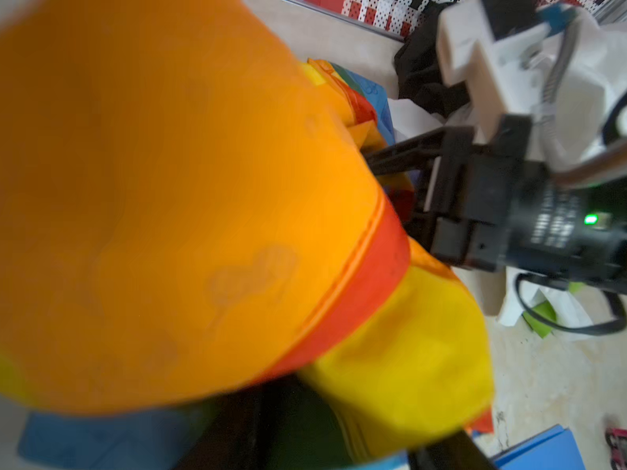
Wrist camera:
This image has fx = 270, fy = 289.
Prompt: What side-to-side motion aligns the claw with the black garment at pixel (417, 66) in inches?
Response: right: 5.0

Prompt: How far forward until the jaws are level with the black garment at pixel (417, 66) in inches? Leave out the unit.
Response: 15.1

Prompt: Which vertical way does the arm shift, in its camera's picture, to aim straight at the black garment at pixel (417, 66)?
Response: up

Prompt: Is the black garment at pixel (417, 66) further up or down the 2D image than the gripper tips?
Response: up

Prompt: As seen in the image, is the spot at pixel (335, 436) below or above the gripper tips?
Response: below

